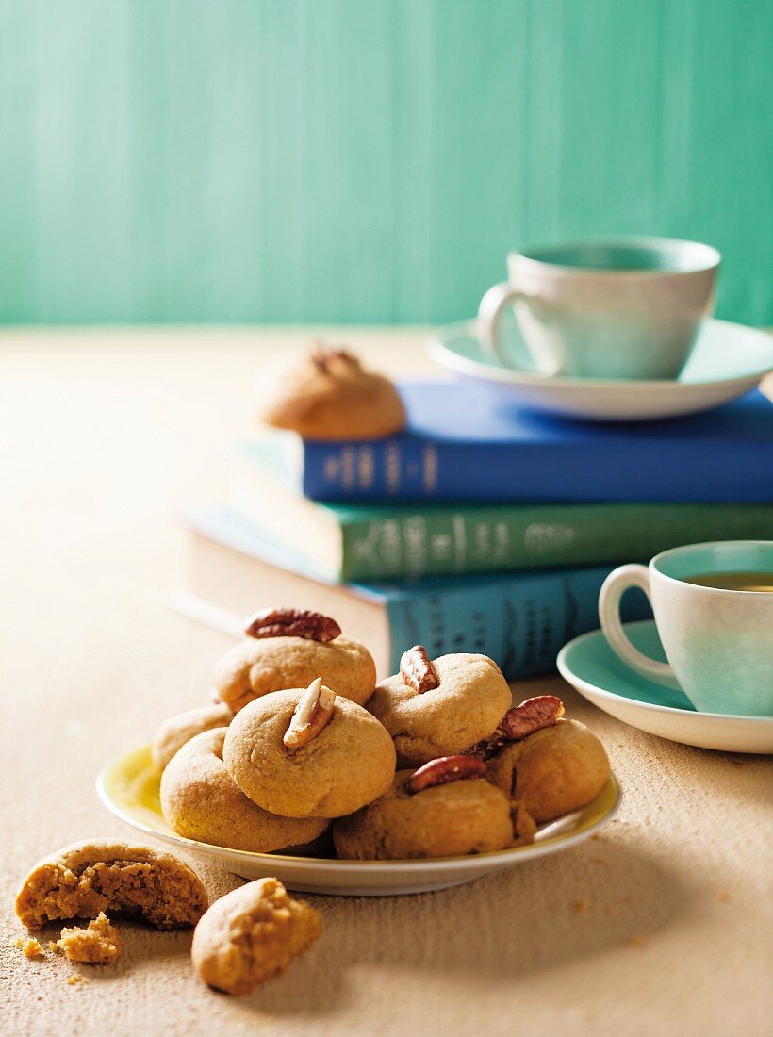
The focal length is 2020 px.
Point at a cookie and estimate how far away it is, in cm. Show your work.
Location: (111, 884)
Endpoints: (22, 884), (203, 887)
Span in pixels = √((203 − 22)² + (887 − 884)²) = 181 px
Real span ≈ 5.6 cm
Depth = focal length × real span ÷ span in pixels = 2020 × 5.6 ÷ 181 = 62.5 cm
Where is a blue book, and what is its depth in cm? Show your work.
Location: (397, 608)
Endpoints: (189, 574), (646, 616)
Span in pixels = √((646 − 189)² + (616 − 574)²) = 459 px
Real span ≈ 19.6 cm
Depth = focal length × real span ÷ span in pixels = 2020 × 19.6 ÷ 459 = 86.3 cm
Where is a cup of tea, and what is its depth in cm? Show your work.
Location: (605, 306)
Endpoints: (478, 319), (713, 296)
Span in pixels = √((713 − 478)² + (319 − 296)²) = 236 px
Real span ≈ 10.9 cm
Depth = focal length × real span ÷ span in pixels = 2020 × 10.9 ÷ 236 = 93.3 cm
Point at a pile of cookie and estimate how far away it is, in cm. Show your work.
Location: (368, 752)
Endpoints: (156, 739), (607, 767)
Span in pixels = √((607 − 156)² + (767 − 739)²) = 452 px
Real span ≈ 14.2 cm
Depth = focal length × real span ÷ span in pixels = 2020 × 14.2 ÷ 452 = 63.5 cm
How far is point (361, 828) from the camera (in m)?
0.622
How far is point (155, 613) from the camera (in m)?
0.978
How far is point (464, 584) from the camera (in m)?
0.857
